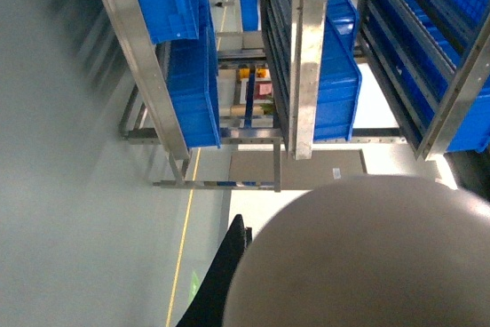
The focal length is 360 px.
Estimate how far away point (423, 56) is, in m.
1.464
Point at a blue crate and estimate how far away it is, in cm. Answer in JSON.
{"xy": [340, 75], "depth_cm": 125.7}
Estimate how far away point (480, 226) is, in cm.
8.1
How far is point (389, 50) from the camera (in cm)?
180.1
